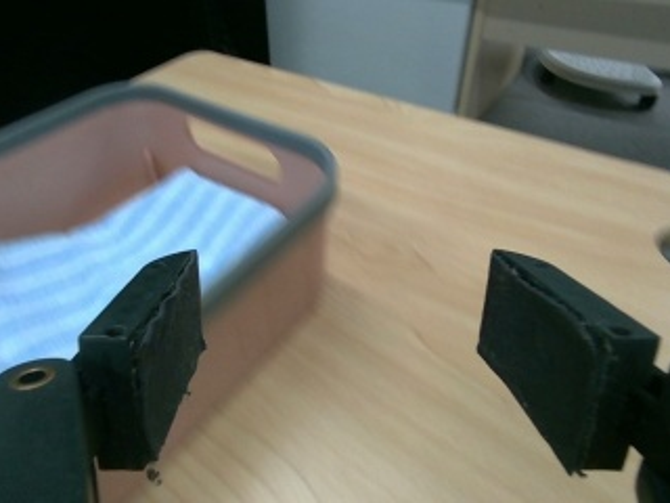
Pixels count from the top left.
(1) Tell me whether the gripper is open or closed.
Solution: The gripper is open.
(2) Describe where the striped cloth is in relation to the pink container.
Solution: The striped cloth is inside the pink container.
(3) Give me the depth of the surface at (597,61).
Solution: approximately 63.4 inches
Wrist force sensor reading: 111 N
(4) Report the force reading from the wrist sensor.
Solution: The wrist force sensor reads 111 N.
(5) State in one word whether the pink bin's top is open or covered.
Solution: Open
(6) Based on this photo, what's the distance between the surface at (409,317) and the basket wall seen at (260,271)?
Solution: approximately 4.3 inches
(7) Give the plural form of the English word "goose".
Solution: Geese
